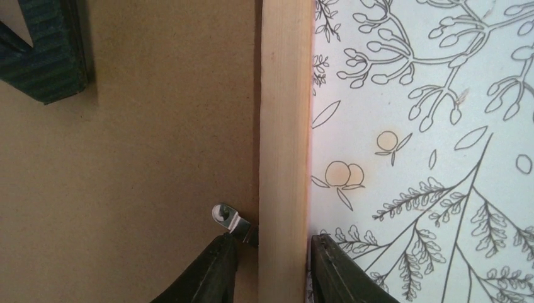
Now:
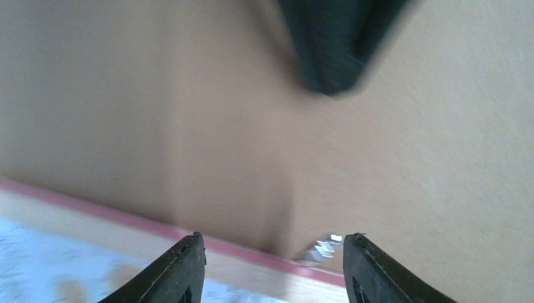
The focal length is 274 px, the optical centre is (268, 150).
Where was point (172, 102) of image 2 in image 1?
out of view
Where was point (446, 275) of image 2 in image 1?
out of view
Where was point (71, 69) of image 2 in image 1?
out of view
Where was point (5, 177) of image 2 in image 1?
out of view
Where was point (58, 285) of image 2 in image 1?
out of view
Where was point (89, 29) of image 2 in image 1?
out of view
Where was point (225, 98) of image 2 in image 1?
out of view
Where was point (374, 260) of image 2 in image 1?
on the gripper
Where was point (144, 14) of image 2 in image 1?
out of view
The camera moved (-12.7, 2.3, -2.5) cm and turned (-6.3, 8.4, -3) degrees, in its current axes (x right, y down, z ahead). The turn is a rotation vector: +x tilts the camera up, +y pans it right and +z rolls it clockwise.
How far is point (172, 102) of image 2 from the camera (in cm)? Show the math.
In image 1: out of view, so can't triangulate
Depth ~ 13.1 cm
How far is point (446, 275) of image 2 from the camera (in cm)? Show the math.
In image 1: out of view, so can't triangulate
Depth ~ 13.7 cm
